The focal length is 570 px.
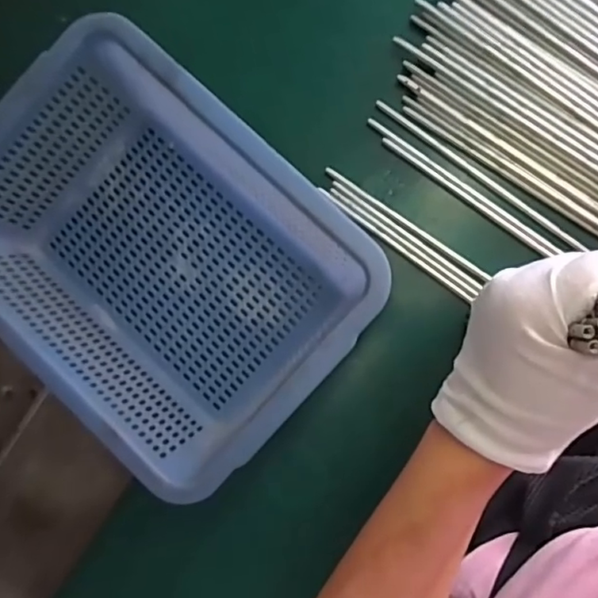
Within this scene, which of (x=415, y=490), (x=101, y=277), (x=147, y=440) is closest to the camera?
(x=415, y=490)

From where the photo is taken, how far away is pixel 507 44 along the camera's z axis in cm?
45.6

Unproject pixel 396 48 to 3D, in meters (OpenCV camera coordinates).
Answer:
(0.081, -0.205, 0.475)

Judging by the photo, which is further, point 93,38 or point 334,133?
point 334,133

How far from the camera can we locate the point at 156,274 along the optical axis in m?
0.502

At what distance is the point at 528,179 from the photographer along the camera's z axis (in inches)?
18.00

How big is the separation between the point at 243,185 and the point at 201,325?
0.406ft

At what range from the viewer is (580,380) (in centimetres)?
22.9

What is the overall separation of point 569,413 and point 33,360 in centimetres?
35.0

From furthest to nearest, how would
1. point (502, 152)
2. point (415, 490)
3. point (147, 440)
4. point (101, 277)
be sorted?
point (101, 277) → point (502, 152) → point (147, 440) → point (415, 490)

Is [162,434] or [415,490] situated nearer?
[415,490]

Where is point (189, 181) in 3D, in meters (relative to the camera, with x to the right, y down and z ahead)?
(-0.094, -0.102, 0.503)

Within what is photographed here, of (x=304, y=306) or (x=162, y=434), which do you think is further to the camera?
(x=304, y=306)

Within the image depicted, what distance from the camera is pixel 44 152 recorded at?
0.466 m

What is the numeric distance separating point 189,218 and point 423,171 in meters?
0.203

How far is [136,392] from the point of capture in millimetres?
457

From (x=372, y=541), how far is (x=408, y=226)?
10.51 inches

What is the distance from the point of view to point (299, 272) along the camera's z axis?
48.7cm

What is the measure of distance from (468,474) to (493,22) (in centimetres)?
36.9

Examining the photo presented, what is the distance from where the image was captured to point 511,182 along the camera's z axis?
0.462m

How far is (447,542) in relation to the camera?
26.4 centimetres

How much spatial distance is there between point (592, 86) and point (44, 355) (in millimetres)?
460

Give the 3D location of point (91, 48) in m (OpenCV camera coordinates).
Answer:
(-0.152, -0.183, 0.430)
